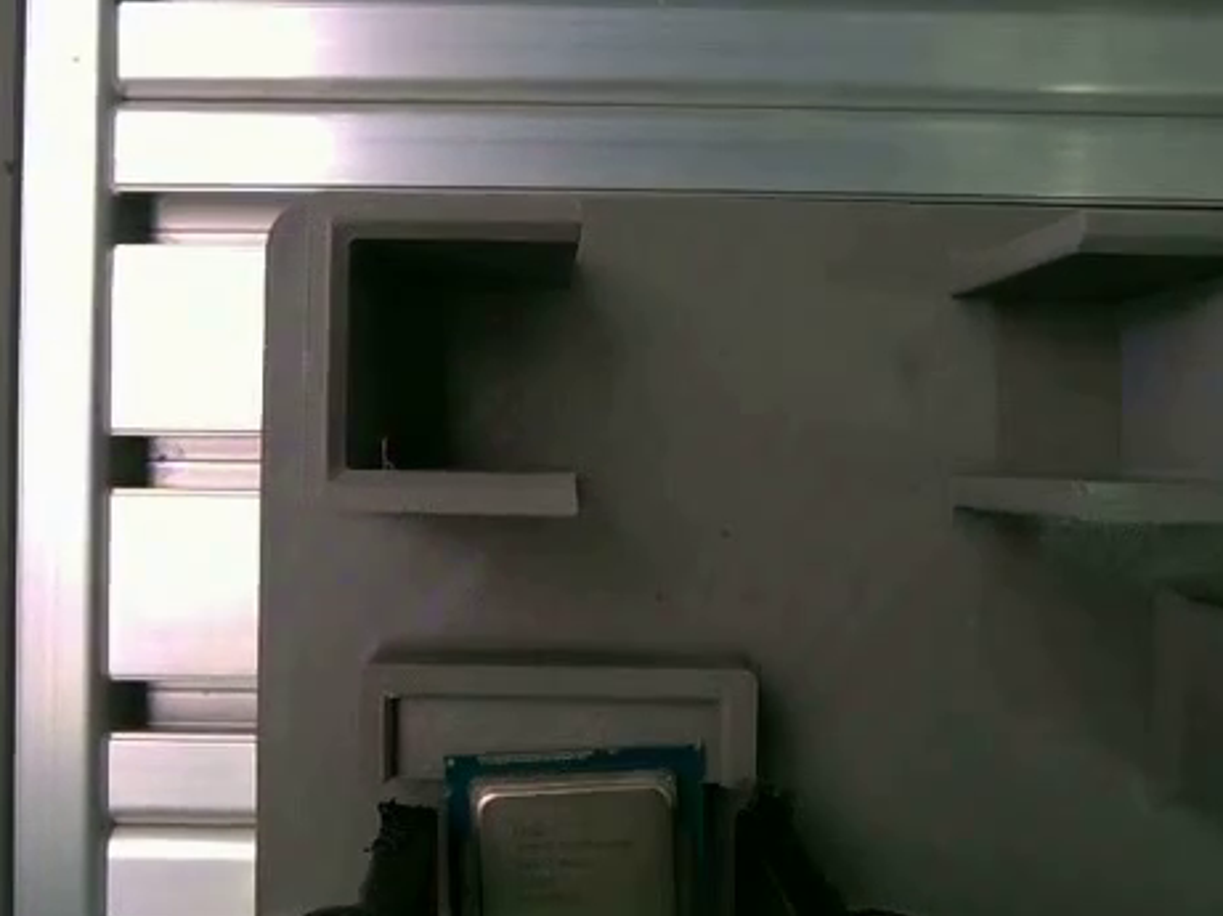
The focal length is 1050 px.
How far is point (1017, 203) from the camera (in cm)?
17.3
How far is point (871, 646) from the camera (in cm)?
16.4
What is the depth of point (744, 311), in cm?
16.5
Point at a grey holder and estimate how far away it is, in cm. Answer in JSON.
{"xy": [1168, 346], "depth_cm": 15.1}
